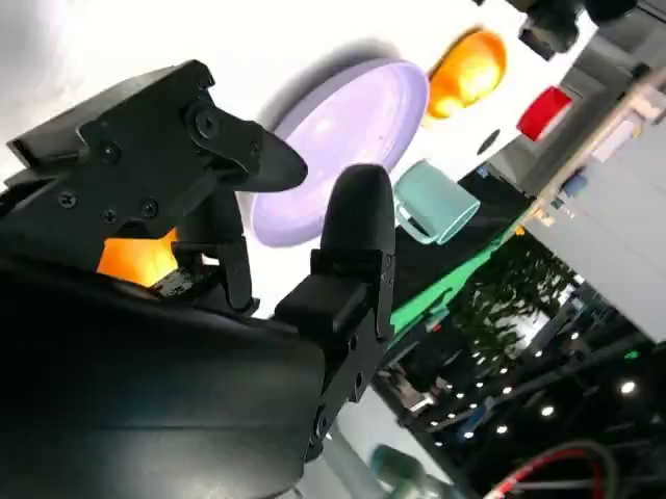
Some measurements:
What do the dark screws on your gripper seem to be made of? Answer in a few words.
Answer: Metal, by the look of them.
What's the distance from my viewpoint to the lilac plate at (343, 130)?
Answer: Depth: 13.5 inches.
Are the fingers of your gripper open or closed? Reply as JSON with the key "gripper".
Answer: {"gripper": "open"}
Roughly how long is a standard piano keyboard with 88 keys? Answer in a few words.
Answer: About 1.2 metres
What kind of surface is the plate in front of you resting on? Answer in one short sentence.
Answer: It is resting on a bright white surface.
